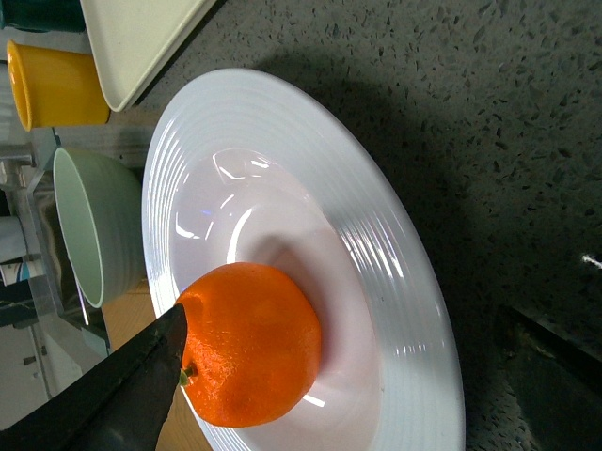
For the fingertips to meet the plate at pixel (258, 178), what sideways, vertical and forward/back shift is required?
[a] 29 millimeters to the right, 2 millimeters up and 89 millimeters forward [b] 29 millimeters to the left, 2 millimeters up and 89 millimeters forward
[b]
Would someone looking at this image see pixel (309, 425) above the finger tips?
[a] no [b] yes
[a]
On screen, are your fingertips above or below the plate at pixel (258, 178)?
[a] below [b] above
[a]
